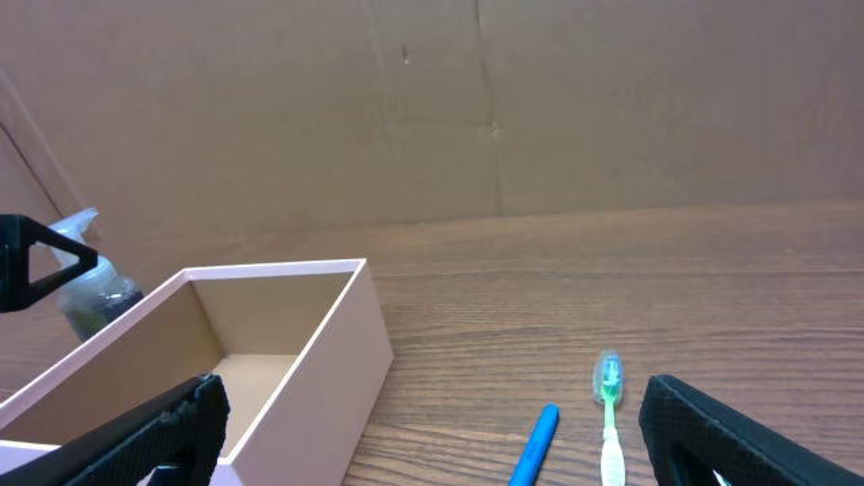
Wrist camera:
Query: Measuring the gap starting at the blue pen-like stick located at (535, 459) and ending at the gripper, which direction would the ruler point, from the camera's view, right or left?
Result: left
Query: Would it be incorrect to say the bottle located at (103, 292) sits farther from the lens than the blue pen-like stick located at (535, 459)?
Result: no
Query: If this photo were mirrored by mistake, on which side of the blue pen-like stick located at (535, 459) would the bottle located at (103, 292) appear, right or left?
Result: right
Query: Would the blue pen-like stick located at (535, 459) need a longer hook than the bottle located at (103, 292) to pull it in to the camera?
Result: no
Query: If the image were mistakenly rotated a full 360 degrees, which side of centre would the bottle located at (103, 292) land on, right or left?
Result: left
